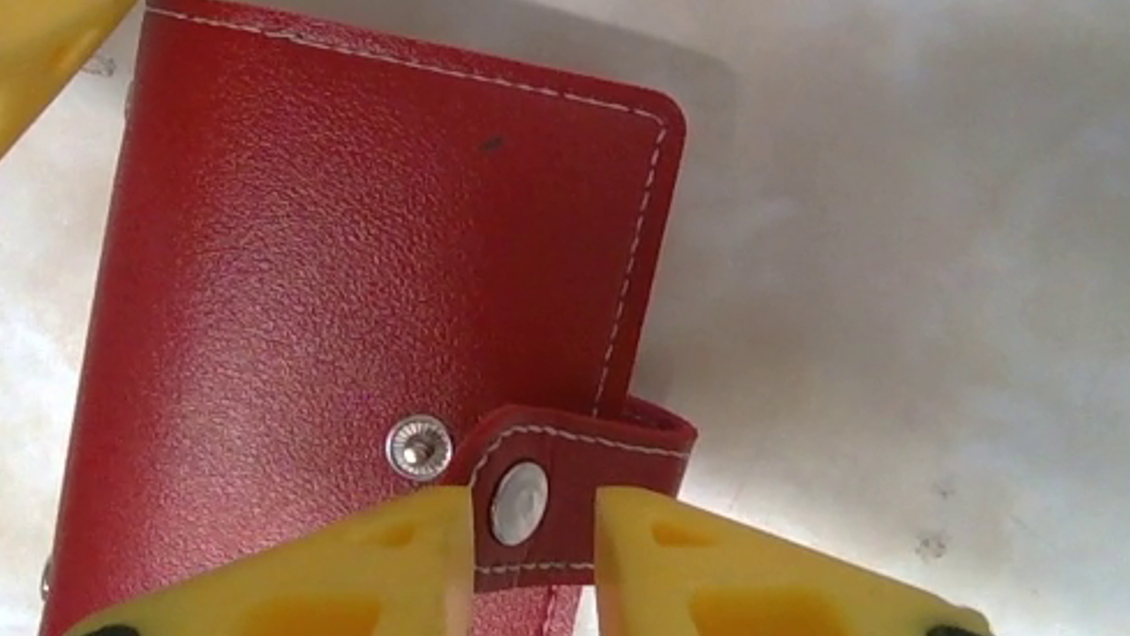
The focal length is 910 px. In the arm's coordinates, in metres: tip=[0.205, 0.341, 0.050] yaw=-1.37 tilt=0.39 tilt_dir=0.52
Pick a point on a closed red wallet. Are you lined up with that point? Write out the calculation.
Closed red wallet: pixel (345, 248)
Spot straight below the gripper: (552, 469)
Gap right in the image ≈ -0.026 m
Gap up in the image ≈ 0.026 m
Image right, in the arm's axes = (cos(yaw), sin(yaw)) = (cos(-1.37), sin(-1.37)) = (0.199, -0.980)
Image up, in the arm's axes = (-sin(yaw), cos(yaw)) = (0.980, 0.199)
Move = gap right × image right + gap up × image up = -0.026 × (0.199, -0.980) + 0.026 × (0.980, 0.199) = (0.020, 0.031) m
Goal = tip + move = (0.205, 0.341) + (0.020, 0.031) = (0.225, 0.372) m
Distance to move = √(0.020² + 0.031²) = 0.037 m
Lined up (within 0.02 m)? 0.037 ≥ 0.02, so no
